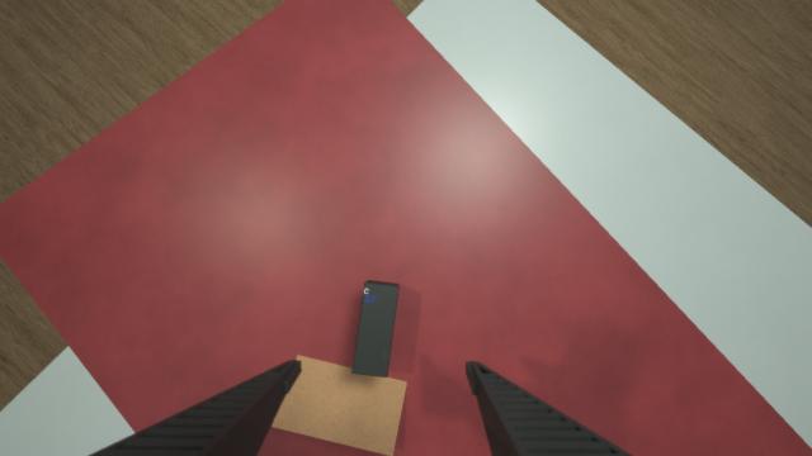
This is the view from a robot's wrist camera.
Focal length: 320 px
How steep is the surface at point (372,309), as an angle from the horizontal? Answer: around 0°
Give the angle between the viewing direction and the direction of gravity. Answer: around 8°
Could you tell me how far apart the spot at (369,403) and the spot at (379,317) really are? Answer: around 3.1 inches
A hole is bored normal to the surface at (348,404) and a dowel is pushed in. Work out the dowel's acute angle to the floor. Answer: around 68°
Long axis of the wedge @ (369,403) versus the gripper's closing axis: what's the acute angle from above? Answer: around 14°
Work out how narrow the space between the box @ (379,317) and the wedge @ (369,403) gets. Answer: around 0.4 inches
